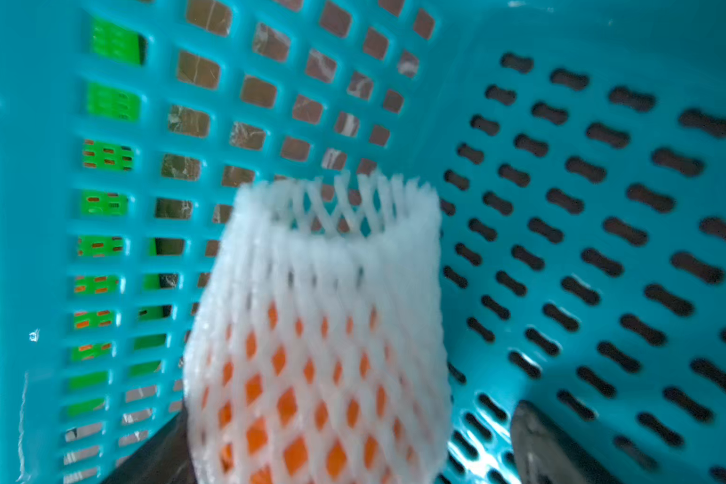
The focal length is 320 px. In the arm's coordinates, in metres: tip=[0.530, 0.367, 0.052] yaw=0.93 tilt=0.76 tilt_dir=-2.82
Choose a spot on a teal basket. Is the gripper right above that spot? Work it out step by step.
Teal basket: at (625, 167)
Going straight down, the gripper lands at: (359, 412)
Error right in the picture ≈ 0.058 m
Error up in the picture ≈ 0.067 m
Picture right, in the arm's axes = (cos(yaw), sin(yaw)) = (cos(0.93), sin(0.93)) = (0.598, 0.802)
Picture up, in the arm's axes = (-sin(yaw), cos(yaw)) = (-0.802, 0.598)
Move = error right × picture right + error up × picture up = 0.058 × (0.598, 0.802) + 0.067 × (-0.802, 0.598) = (-0.019, 0.087) m
Target = tip + move = (0.530, 0.367) + (-0.019, 0.087) = (0.511, 0.454) m
Distance to move = √((-0.019)² + 0.087²) = 0.089 m
Lined up (within 0.02 m)? 0.089 ≥ 0.02, so no
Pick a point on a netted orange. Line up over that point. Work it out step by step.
Netted orange: at (297, 388)
Going straight down, the gripper lands at: (359, 412)
Error right in the picture ≈ 0.005 m (measured in the arm's xy plane; from this camera angle, the point appears left of the landing spot)
Error up in the picture ≈ 0.021 m
Picture right, in the arm's axes = (cos(yaw), sin(yaw)) = (cos(0.93), sin(0.93)) = (0.598, 0.802)
Picture up, in the arm's axes = (-sin(yaw), cos(yaw)) = (-0.802, 0.598)
Move = error right × picture right + error up × picture up = 0.005 × (0.598, 0.802) + 0.021 × (-0.802, 0.598) = (-0.014, 0.017) m
Target = tip + move = (0.530, 0.367) + (-0.014, 0.017) = (0.516, 0.384) m
Distance to move = √((-0.014)² + 0.017²) = 0.022 m
Already lined up (within 0.02 m)? 0.022 ≥ 0.02, so no
